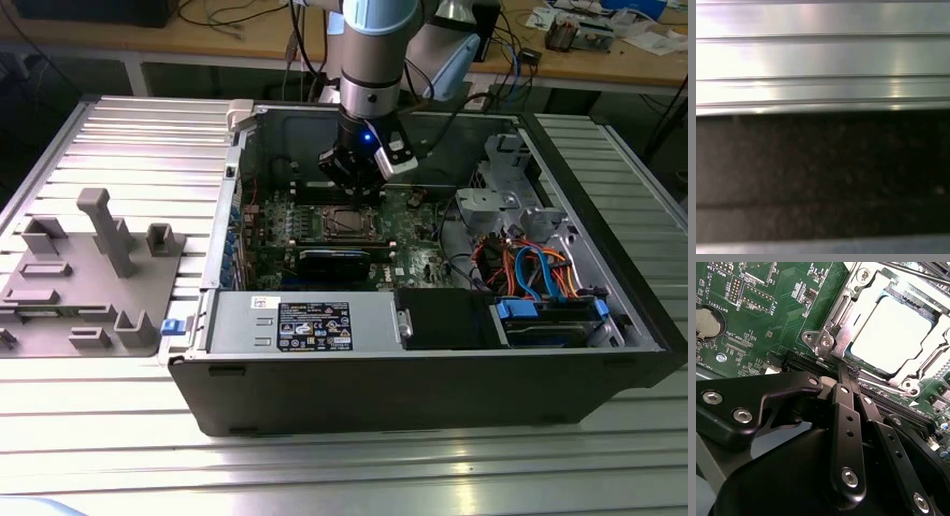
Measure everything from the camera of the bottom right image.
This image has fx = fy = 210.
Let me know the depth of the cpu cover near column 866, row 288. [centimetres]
about 12.2 cm
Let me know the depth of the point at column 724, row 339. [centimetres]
about 15.3 cm
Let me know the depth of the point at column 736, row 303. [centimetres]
about 13.9 cm
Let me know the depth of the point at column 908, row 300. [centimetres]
about 12.8 cm
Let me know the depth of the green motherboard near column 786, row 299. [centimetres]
about 13.5 cm
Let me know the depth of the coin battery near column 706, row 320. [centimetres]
about 14.0 cm
